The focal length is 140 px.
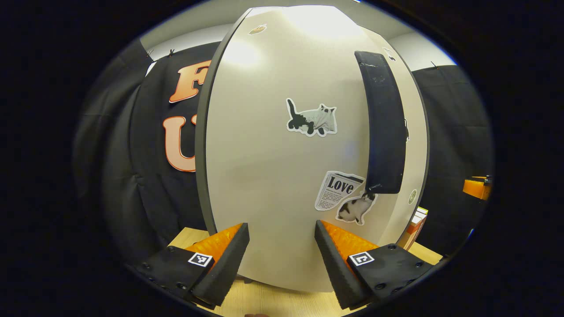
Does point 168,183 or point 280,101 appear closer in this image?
point 280,101

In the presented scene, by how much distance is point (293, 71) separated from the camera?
0.140 metres

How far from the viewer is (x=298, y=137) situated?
0.479ft

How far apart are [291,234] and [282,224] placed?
0.021m

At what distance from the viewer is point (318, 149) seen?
0.145 m

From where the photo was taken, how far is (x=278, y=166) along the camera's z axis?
0.150 m

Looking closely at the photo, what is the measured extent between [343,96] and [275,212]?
173 millimetres

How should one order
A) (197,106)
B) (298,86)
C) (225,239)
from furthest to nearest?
(197,106) → (298,86) → (225,239)

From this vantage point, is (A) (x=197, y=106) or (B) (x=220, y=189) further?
(A) (x=197, y=106)

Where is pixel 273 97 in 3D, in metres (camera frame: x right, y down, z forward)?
(-0.009, -0.081, 0.144)

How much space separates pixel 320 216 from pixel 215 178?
5.40 inches

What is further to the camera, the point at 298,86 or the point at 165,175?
the point at 165,175

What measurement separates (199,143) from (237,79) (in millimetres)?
104

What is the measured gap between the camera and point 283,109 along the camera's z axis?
0.145 meters

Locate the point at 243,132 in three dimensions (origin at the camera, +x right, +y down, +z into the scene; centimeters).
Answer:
(-4.2, -3.5, 15.0)

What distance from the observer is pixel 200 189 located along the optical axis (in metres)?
0.159

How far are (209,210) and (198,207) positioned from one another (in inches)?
25.01

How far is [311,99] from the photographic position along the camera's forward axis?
5.54 inches

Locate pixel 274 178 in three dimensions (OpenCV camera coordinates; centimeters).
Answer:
(-0.8, 2.3, 15.2)

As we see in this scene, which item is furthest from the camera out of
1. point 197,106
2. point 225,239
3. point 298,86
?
point 197,106

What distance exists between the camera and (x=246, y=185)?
0.155 m

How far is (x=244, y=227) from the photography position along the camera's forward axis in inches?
5.31

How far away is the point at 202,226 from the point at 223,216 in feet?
2.414
